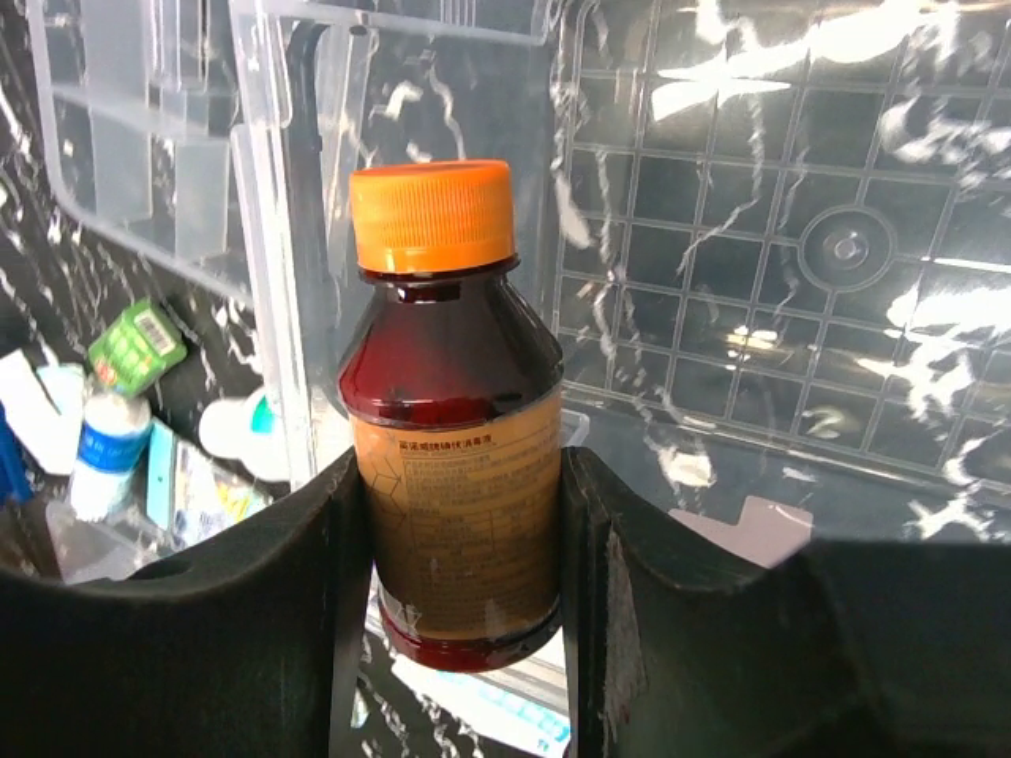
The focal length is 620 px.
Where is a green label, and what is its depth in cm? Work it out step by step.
Pixel: (138, 348)
Edges: (113, 324), (157, 378)
Size in pixels = √((157 − 113)² + (378 − 324)²) = 70 px
Physical size ≈ 3.4 cm
Distance = focal length × physical size / size in pixels = 620 × 3.4 / 70 = 30.1 cm
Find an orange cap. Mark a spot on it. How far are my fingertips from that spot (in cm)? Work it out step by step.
Where the fingertips would meet: pixel (472, 455), depth ≈ 14.9 cm
Orange cap: pixel (427, 217), depth ≈ 10.4 cm
Ahead = object depth − fingertip depth = 10.4 − 14.9 = -4.5 cm
Right of the fingertips ≈ -0.5 cm
Down from the fingertips ≈ -4.5 cm
Distance = √(ahead² + right² + down²) = √((-4.5)² + (-0.5)² + (-4.5)²) = 6.4 cm
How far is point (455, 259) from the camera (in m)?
0.107
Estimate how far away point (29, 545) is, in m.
0.530
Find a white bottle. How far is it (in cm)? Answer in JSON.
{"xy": [117, 422], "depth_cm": 34.4}
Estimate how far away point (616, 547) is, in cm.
8.3
